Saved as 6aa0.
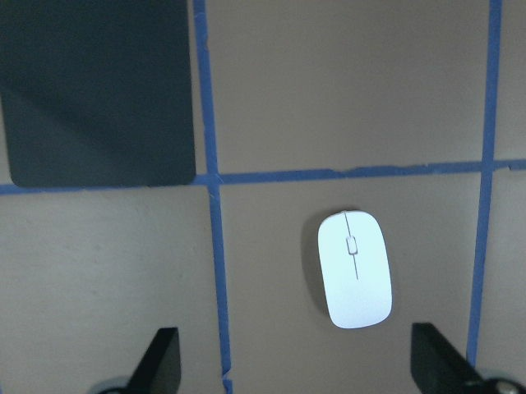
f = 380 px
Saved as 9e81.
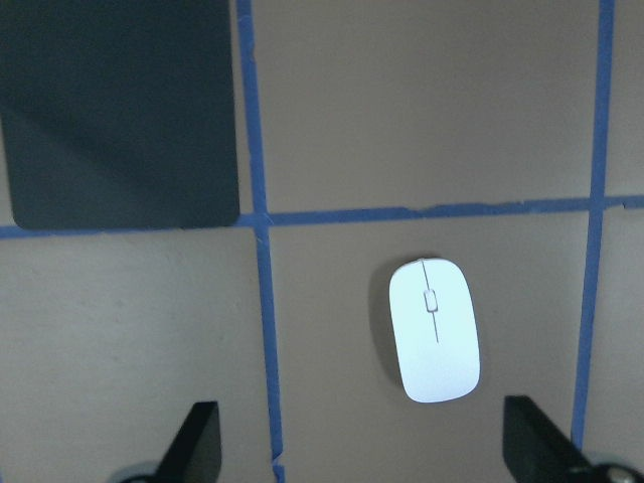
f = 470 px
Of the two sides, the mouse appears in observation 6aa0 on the right.
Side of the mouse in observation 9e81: right.
